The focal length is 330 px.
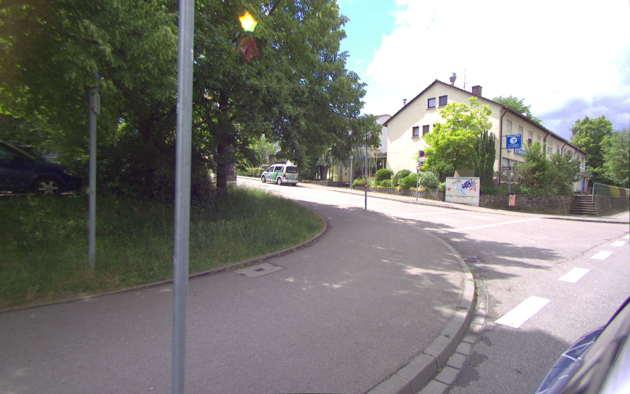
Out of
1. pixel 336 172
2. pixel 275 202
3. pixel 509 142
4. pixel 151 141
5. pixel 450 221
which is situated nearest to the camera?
pixel 151 141

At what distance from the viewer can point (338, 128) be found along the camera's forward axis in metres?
10.5

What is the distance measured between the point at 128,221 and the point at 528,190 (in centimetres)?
2274

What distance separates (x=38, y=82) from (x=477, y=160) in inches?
879

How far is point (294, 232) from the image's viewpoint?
7.83m

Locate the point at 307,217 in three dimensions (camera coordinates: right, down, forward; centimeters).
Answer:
(-10, 66, 927)

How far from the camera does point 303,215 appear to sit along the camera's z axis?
10038 mm

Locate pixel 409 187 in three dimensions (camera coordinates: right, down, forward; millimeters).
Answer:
(7144, -406, 23634)

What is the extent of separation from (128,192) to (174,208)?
1202 mm

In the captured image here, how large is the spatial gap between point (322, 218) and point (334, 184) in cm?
2066

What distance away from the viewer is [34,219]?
6.48 meters

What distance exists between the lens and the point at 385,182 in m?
25.9

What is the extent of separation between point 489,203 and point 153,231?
67.2ft

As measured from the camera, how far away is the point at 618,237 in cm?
1116

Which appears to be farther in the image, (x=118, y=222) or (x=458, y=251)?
(x=458, y=251)

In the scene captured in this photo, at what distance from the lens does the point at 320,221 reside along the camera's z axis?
32.2ft

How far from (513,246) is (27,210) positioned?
11.6 meters

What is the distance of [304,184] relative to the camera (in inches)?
1197

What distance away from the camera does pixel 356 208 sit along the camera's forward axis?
13.8m

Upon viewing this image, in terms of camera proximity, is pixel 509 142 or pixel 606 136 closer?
pixel 509 142

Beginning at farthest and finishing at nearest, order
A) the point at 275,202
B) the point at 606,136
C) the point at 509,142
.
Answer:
the point at 606,136 → the point at 509,142 → the point at 275,202

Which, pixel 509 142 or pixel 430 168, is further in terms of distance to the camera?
pixel 509 142

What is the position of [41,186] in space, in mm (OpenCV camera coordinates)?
(-7256, -190, 8781)
